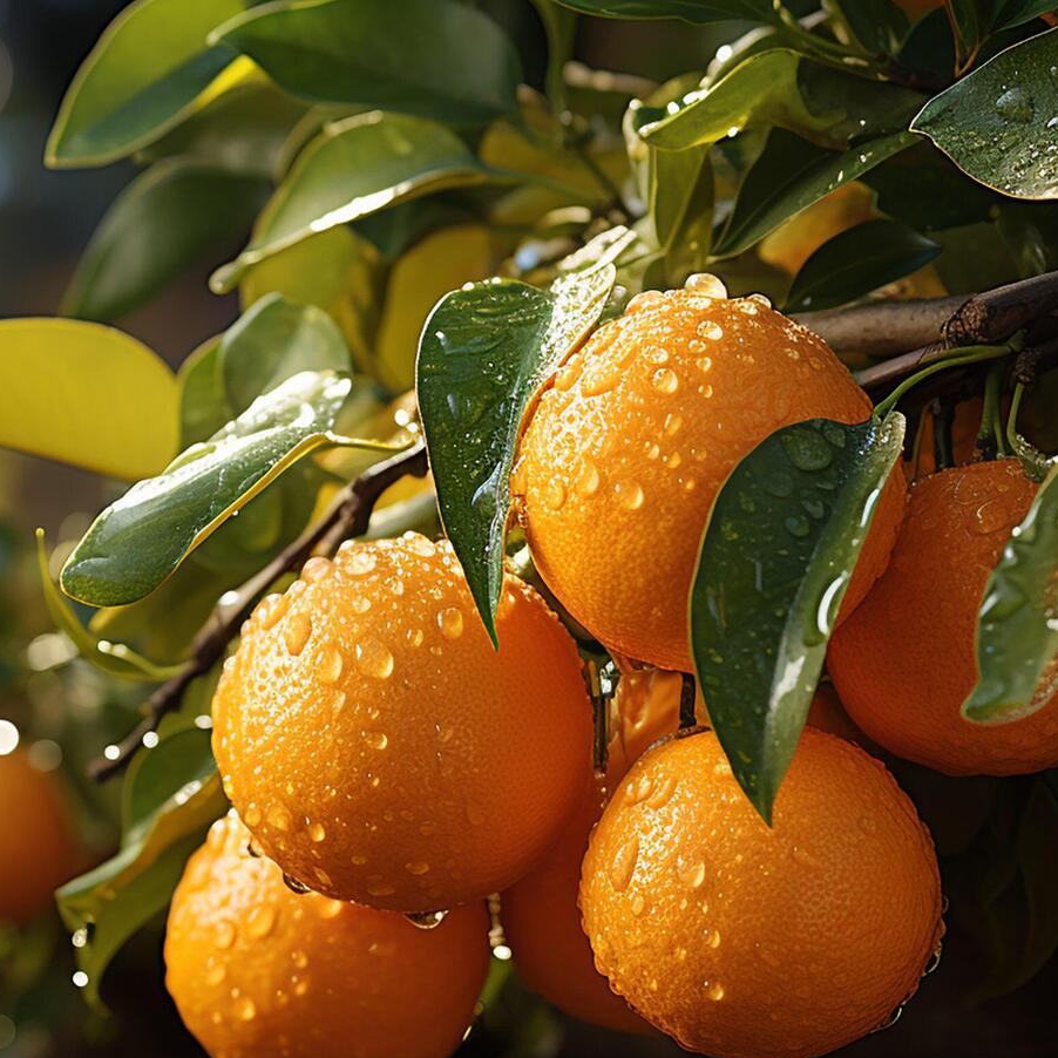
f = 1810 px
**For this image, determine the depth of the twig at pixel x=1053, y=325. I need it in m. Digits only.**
0.301

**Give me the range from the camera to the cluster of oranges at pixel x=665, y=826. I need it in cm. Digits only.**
27.5

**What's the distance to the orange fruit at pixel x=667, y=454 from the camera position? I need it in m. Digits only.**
0.267

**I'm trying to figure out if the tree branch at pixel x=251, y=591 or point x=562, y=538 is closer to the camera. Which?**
point x=562, y=538

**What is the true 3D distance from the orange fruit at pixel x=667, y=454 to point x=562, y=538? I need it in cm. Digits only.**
2.1

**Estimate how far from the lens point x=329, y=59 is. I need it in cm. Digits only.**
38.0

